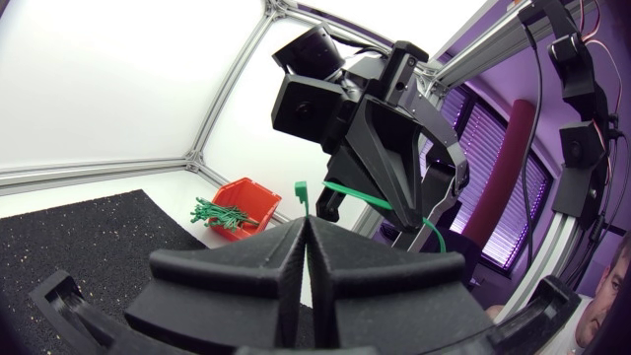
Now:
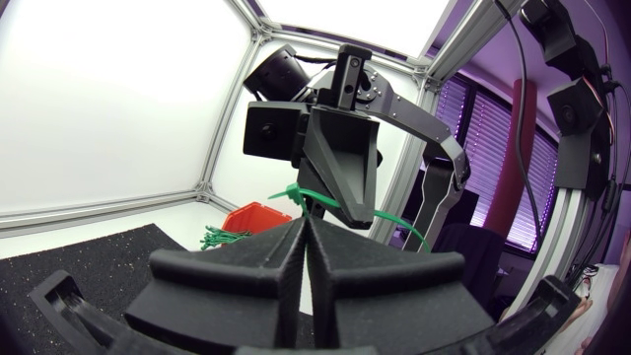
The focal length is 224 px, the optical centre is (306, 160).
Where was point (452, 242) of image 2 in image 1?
[431, 245]
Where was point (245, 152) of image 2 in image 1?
[274, 127]
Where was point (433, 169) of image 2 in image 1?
[433, 171]
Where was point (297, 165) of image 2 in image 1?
[329, 151]
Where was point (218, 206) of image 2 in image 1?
[207, 177]
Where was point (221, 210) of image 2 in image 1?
[209, 182]
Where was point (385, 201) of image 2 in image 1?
hidden
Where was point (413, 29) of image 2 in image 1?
[431, 32]
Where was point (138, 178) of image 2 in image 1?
[130, 141]
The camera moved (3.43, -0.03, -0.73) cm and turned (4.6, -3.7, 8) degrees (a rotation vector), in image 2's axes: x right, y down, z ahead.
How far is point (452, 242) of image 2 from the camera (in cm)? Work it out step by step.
In image 1: (431, 245)
Lens distortion: too large to triangulate
Depth ≈ 77.9 cm
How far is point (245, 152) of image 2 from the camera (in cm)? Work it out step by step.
In image 1: (274, 127)
Lens distortion: small
With the camera's turn undone = (274, 127) rotated by (-4.6, 3.7, -8) degrees = (286, 149)
Shift in x = 286 − 245 = 41 px
Pixels from centre = 286 − 306 = -20 px
Depth = (focal length × move right − pixels from centre × move ahead) / shift = (224 × 3.43 − (-20) × (-0.73)) / 41 = (768.32 − 14.6) / 41 = 753.72 / 41 = 18.4 cm
